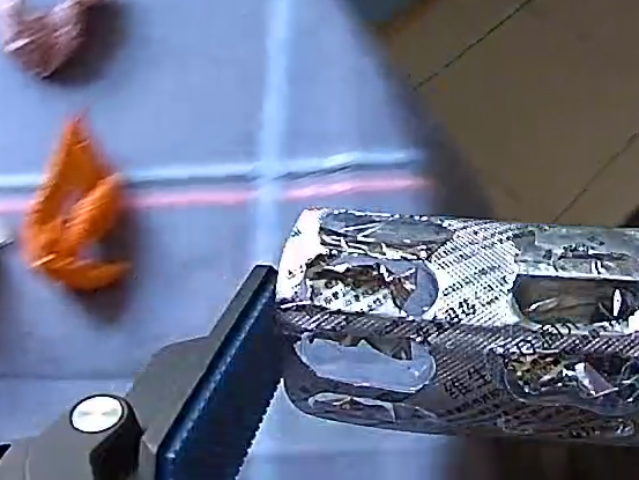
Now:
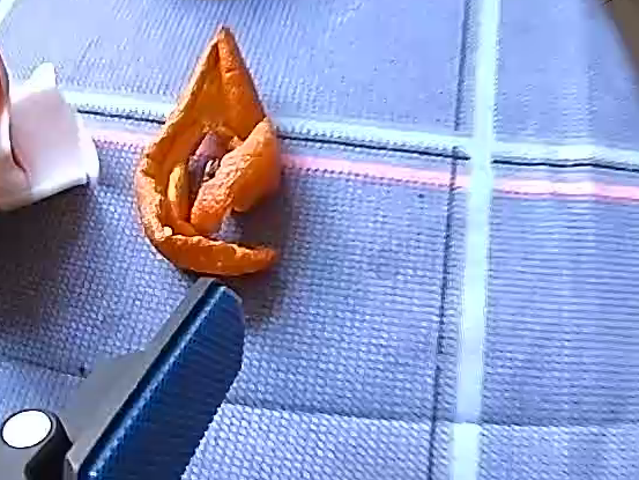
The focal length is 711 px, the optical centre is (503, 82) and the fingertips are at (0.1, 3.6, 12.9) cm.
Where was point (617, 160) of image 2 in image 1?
[374, 160]
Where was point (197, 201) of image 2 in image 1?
[63, 239]
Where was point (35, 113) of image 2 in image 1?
out of view
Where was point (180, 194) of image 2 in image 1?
[53, 236]
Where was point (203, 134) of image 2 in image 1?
[69, 192]
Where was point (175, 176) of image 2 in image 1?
[50, 225]
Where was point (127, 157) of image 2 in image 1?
[20, 219]
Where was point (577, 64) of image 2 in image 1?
[342, 90]
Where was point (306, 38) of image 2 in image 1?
[144, 107]
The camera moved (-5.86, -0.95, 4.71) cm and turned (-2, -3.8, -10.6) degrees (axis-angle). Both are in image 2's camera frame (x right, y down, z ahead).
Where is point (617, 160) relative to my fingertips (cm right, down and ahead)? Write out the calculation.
In image 1: (374, 160)
Lens distortion: small
Corrected for the turn = (374, 160) rotated by (2, 3.8, 10.6) degrees = (413, 114)
Disparity in x = 413 - 617 = -204 px
Pixels from centre = 413 - 503 = -90 px
Depth = (focal length * move right - pixels from centre * move ahead) / disparity = (711 * (-5.86) - (-90) * 4.71) / (-204) = (-4166.46 - (-423.9)) / (-204) = -3742.56 / (-204) = 18.3 cm
Right of the camera = (x - centre x) * depth / focal length = (617 - 503) * 18.3 / 711 = 2.9 cm
Down from the camera = (y - centre y) * depth / focal length = (160 - 82) * 18.3 / 711 = 2.0 cm
From the fingertips = (right, down, depth) - fingertips = (2.9, 2.0, 18.3) - (0.1, 3.6, 12.9) = (2.8, -1.6, 5.4) cm
Between the fingers? no
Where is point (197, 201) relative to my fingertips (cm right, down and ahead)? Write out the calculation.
In image 1: (63, 239)
Lens distortion: too large to triangulate
Depth by eye ~ 14.3 cm
Right of the camera ~ -6.7 cm
Down from the camera ~ 2.6 cm
From the fingertips = (right, down, depth) - fingertips = (-6.7, 2.6, 14.3) - (0.1, 3.6, 12.9) = (-6.8, -1.0, 1.4) cm
Between the fingers? no
